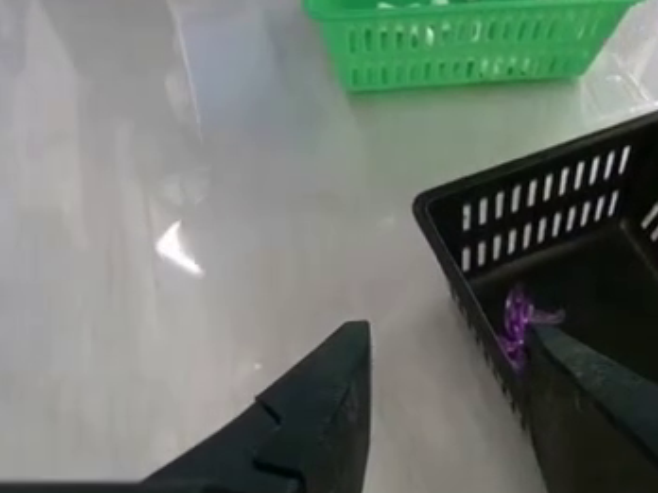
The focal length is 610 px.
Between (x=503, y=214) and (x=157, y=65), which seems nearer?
(x=503, y=214)

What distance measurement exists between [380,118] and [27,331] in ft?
0.59

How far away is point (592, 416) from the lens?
2.94 inches

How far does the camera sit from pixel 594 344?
0.23 metres

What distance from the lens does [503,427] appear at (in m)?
0.22

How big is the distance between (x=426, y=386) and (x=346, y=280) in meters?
0.06

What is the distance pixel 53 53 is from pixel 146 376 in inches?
7.90

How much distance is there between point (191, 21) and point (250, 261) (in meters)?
0.17

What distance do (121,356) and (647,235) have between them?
0.710 feet

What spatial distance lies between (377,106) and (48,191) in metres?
0.16

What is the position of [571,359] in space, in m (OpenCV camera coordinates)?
(0.035, 0.017, 0.086)

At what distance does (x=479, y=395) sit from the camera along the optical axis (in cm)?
22.4

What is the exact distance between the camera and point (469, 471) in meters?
0.21

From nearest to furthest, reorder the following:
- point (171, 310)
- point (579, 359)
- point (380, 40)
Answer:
point (579, 359) < point (171, 310) < point (380, 40)

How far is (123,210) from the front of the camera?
0.29 meters

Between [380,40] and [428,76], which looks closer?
[380,40]

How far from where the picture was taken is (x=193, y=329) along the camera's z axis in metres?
0.25

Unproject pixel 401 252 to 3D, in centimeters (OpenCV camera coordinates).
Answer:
(3.2, 0.2, 26.1)

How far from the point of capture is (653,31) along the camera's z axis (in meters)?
0.32

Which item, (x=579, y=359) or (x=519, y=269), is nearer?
(x=579, y=359)

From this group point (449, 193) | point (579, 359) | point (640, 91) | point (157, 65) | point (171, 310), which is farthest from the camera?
point (157, 65)

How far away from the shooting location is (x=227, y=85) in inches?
12.76

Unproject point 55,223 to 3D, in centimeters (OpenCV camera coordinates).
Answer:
(-11.9, -1.0, 28.6)
